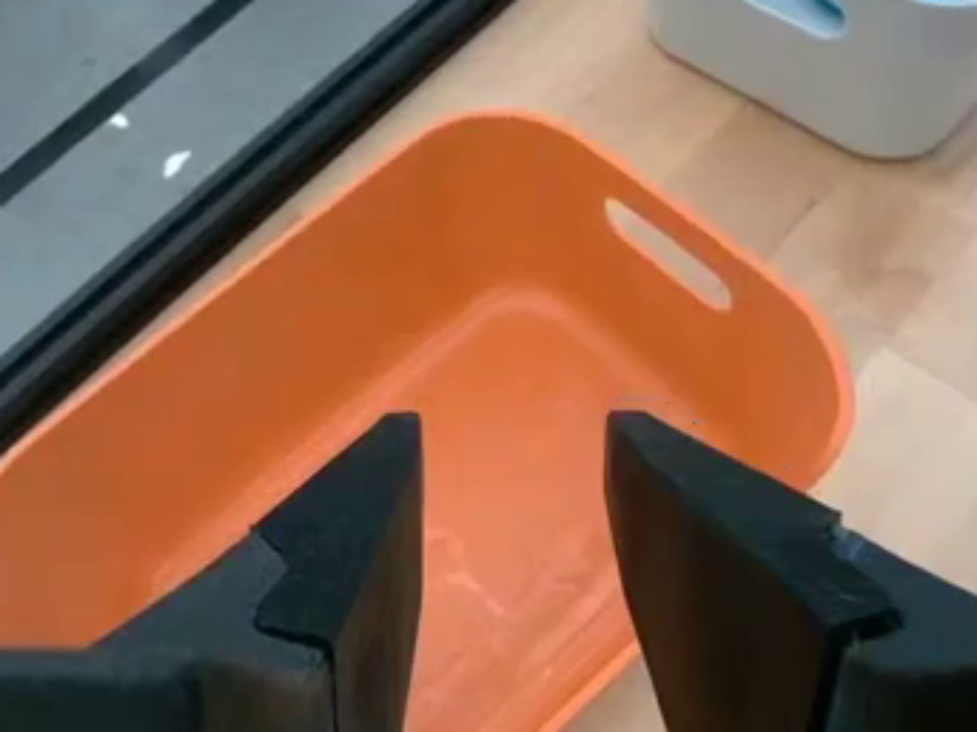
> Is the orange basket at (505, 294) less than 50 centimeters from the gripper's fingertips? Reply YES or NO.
YES
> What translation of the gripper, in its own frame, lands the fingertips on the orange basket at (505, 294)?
right by 1.7 centimeters, down by 5.1 centimeters, forward by 21.1 centimeters
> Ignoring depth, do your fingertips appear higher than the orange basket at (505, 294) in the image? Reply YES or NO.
NO
